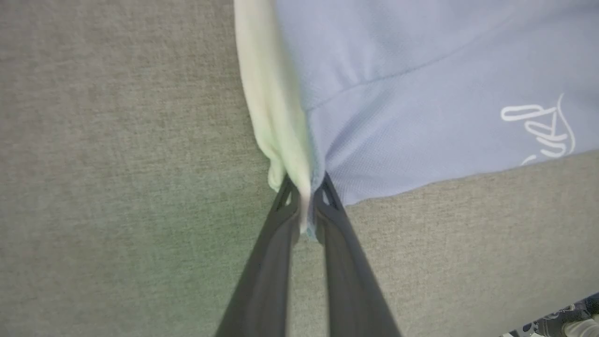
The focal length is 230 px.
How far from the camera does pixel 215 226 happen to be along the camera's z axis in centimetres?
10.1

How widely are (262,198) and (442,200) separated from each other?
0.092 m

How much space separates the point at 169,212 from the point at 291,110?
0.220 feet

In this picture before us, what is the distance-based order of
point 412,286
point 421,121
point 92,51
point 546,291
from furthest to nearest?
point 546,291 → point 412,286 → point 421,121 → point 92,51

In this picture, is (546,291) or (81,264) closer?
(81,264)

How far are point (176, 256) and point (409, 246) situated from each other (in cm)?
11.4

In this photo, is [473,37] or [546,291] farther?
[546,291]

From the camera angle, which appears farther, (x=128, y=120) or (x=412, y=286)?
(x=412, y=286)

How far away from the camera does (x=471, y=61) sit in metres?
0.105

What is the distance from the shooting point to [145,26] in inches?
3.31

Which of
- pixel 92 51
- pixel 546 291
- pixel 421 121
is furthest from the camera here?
pixel 546 291

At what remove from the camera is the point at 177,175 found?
0.094 meters

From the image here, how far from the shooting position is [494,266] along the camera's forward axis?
13.5 cm

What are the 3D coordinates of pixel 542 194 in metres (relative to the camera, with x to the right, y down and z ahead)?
(0.146, 0.020, 0.130)

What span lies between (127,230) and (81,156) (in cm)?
3.5

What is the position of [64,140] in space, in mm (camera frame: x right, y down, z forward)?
(-91, -8, 86)

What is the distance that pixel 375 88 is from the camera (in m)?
0.101

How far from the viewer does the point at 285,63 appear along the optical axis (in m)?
0.093

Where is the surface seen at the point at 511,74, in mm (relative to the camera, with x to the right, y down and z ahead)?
(107, -43, 110)

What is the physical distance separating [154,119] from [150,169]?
2.0 cm

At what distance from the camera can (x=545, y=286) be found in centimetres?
15.4

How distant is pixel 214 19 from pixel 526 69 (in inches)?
5.94

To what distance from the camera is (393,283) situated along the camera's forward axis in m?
0.123
